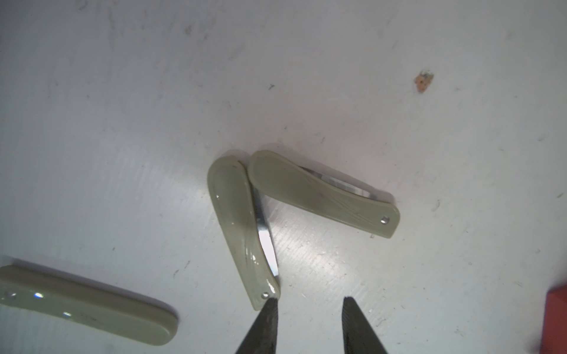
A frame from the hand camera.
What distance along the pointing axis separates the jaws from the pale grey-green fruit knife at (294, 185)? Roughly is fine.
0.04 metres

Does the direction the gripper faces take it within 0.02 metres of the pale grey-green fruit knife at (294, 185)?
no

